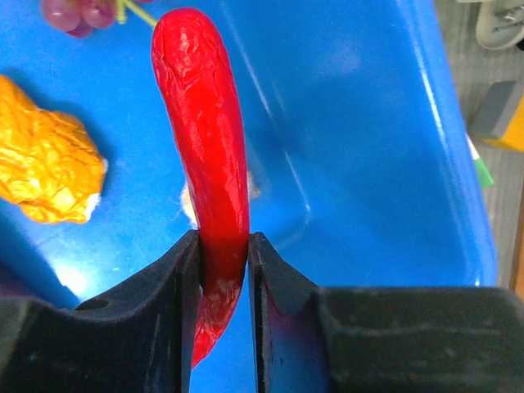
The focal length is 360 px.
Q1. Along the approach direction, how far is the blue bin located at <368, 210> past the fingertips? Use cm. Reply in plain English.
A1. Along the gripper's pointing direction, the blue bin located at <368, 210> lies ahead of the fingertips by 4.1 cm.

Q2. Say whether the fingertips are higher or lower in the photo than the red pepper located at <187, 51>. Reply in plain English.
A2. In the photo, the fingertips appear lower than the red pepper located at <187, 51>.

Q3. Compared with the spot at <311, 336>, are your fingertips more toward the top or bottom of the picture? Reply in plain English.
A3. The fingertips are nearer the top of the picture than the spot at <311, 336>.

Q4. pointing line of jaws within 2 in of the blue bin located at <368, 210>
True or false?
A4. false

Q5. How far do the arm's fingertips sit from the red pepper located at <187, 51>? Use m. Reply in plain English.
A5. The separation between the fingertips and the red pepper located at <187, 51> measures 0.079 m.

